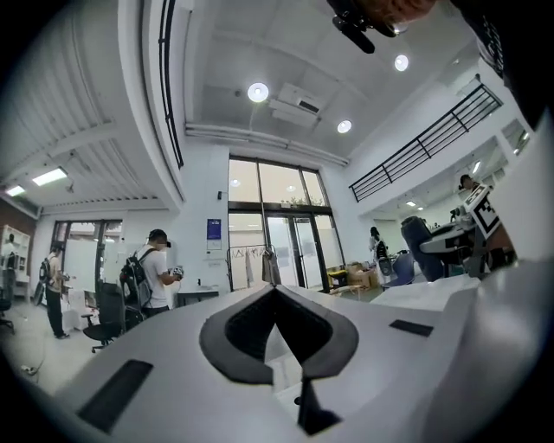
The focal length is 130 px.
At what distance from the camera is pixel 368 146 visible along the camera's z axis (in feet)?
13.283

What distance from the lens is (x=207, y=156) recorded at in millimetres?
3018

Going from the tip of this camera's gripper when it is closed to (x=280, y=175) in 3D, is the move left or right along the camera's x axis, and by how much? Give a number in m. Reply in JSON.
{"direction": "right", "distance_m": 0.203}

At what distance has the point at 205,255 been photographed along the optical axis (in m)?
2.289

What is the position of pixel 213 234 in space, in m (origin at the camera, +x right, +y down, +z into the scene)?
(-1.201, 0.230, 2.485)

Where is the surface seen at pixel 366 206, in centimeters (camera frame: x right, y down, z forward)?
(339.0, -59.2, 416.7)

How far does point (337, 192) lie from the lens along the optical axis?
434.1 centimetres

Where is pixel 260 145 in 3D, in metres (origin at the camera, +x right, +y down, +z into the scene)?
(-0.383, -2.382, 3.704)

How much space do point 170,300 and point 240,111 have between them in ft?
16.394

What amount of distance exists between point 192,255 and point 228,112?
4.189 metres

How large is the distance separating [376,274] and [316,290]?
5.625 feet

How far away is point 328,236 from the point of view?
3871mm

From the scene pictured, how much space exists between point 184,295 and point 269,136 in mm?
4297

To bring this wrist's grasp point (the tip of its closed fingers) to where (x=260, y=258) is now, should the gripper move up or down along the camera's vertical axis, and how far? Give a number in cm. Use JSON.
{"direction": "down", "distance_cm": 72.9}

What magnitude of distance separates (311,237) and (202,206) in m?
2.899

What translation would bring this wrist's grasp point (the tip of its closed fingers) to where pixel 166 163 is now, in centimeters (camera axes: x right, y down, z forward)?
(-158.0, -92.0, 141.0)

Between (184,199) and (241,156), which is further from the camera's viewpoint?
(241,156)

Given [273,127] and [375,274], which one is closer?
[375,274]

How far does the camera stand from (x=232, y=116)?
3.391 m

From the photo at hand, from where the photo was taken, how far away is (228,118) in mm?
3440

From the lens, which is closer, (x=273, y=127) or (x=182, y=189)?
(x=182, y=189)

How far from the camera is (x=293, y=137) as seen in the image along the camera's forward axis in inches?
168.37

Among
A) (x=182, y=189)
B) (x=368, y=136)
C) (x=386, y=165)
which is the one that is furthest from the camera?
(x=368, y=136)

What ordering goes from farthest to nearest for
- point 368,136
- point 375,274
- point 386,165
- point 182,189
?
point 368,136 > point 386,165 > point 375,274 > point 182,189

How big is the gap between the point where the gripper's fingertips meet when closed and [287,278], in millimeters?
3200

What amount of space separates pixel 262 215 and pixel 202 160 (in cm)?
211.4

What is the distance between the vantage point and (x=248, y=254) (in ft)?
8.546
